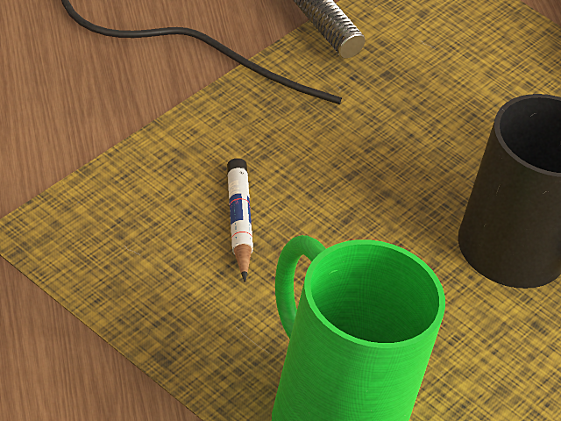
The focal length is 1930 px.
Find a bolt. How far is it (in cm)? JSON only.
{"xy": [333, 25], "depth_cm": 120.2}
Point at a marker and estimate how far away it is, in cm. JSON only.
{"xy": [240, 213], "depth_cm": 109.1}
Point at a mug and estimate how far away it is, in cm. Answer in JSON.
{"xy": [361, 308], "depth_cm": 99.2}
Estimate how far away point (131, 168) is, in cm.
111.8
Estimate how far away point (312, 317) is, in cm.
92.3
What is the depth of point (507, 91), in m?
1.217
